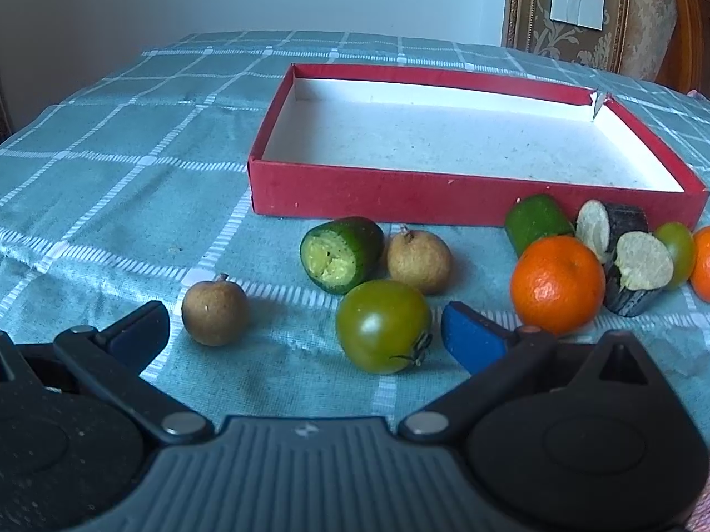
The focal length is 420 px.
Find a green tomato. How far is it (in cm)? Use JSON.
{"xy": [384, 319], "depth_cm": 13.2}
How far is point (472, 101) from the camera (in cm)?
35.2
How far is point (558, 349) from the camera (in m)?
0.084
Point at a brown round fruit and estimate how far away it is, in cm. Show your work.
Location: (214, 307)
Endpoints: (204, 281), (227, 343)
Apparent size = sqrt((227 - 204)^2 + (343 - 281)^2) = 66 px
True size ≈ 2.5 cm
Distance = focal length * true size / apparent size = 420 * 2.5 / 66 = 15.9 cm
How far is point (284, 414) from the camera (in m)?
0.130
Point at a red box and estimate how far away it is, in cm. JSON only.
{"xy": [430, 146], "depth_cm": 29.2}
